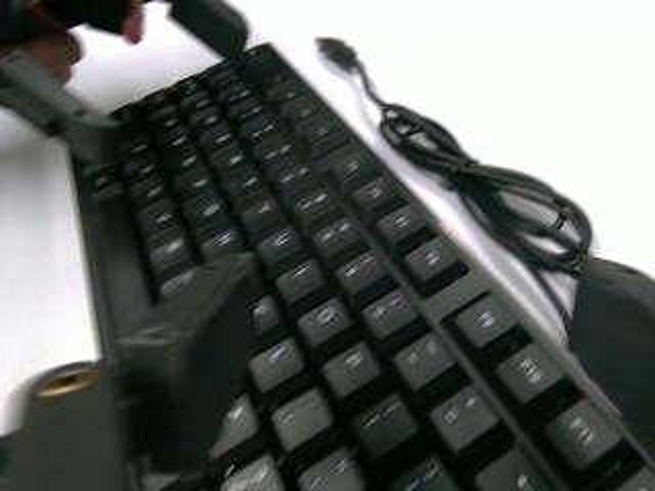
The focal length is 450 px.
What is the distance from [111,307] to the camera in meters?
0.174

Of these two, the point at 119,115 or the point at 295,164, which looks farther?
the point at 119,115

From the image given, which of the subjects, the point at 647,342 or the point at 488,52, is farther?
the point at 488,52

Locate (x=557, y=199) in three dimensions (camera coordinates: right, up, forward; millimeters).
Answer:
(89, 18, 163)

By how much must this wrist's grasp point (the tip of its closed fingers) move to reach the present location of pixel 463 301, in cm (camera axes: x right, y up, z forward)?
(2.4, -1.1, 2.7)

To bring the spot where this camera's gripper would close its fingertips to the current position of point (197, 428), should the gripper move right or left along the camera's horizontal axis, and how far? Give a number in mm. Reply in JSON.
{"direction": "left", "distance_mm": 38}

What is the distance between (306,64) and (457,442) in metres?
0.246

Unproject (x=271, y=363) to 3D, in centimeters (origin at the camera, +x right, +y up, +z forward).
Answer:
(-1.7, -3.6, 13.9)

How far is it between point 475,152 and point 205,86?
0.153m

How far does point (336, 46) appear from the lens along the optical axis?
0.272 metres

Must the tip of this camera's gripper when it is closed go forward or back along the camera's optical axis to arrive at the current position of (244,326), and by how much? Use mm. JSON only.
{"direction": "back", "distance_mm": 24}

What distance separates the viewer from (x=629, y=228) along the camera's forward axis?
16.1cm

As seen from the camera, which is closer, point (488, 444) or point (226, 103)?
point (488, 444)

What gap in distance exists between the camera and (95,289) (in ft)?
0.601

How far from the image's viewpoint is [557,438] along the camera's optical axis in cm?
10.5

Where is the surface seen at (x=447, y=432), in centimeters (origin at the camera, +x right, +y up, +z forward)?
(3.1, -4.9, 11.3)

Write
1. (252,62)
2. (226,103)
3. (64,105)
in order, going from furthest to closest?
(252,62), (226,103), (64,105)

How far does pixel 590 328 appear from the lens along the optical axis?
84 millimetres

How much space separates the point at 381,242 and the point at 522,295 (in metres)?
0.054

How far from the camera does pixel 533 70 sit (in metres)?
0.232

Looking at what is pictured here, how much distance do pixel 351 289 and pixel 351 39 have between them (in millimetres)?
210

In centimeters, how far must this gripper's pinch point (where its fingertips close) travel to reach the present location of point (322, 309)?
4.3

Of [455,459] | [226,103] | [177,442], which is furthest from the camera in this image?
[226,103]

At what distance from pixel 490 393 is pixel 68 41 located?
237 millimetres

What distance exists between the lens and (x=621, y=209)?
167 millimetres

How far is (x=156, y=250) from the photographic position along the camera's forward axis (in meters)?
0.183

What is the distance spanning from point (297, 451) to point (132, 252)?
109 mm
